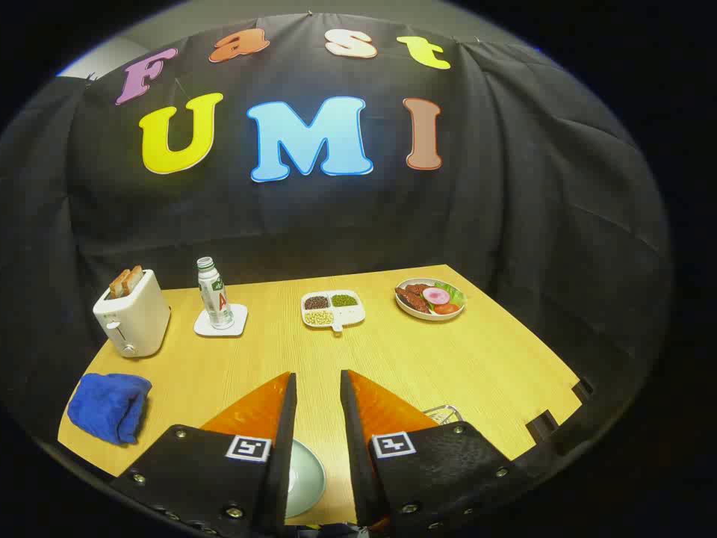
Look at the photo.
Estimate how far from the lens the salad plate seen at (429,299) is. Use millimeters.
about 680 mm
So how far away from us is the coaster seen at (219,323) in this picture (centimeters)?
about 51.7 cm
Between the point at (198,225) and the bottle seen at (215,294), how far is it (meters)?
about 0.346 m
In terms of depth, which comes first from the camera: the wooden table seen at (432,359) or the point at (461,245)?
the wooden table seen at (432,359)
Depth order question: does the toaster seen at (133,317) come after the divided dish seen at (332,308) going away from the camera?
nope
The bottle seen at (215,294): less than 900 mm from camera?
yep
